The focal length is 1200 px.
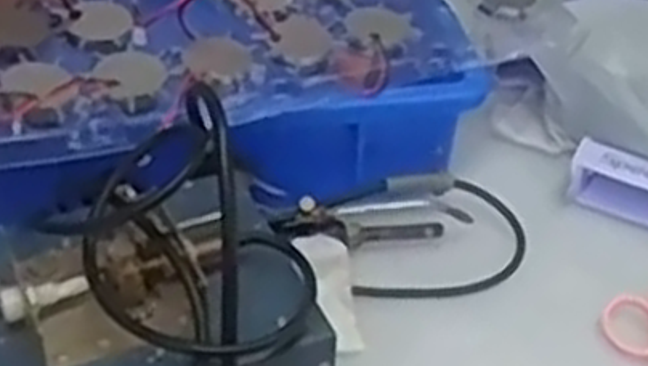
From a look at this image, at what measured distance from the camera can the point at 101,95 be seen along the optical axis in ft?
1.792

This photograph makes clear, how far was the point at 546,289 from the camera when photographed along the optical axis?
1.956 feet

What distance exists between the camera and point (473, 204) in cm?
62.3

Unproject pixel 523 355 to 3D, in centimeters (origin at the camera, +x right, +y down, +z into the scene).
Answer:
(9.3, 8.1, 55.4)

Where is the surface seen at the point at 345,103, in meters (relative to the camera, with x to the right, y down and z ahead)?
(0.011, -0.039, 0.582)

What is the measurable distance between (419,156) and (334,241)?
7.2 cm

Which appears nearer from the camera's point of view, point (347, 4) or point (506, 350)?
point (506, 350)

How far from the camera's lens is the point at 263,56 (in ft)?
1.900

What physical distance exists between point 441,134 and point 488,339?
112mm

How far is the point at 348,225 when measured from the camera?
0.603 m

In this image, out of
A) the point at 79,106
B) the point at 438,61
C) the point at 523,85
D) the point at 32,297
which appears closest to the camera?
the point at 32,297

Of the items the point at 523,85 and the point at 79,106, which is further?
the point at 523,85

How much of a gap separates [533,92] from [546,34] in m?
0.088

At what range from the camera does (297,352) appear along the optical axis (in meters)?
0.479

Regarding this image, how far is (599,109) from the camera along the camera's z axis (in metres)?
0.638

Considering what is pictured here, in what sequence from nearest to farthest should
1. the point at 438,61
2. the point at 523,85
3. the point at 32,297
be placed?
the point at 32,297
the point at 438,61
the point at 523,85

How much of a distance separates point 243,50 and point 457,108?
0.110 meters

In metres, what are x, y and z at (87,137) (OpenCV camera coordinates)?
(-0.102, -0.020, 0.535)

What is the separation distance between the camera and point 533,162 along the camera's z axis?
2.205 ft

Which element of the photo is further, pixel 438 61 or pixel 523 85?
pixel 523 85

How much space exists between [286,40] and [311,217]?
87 millimetres

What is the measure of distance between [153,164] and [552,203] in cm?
22.2

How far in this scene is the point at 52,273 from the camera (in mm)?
489
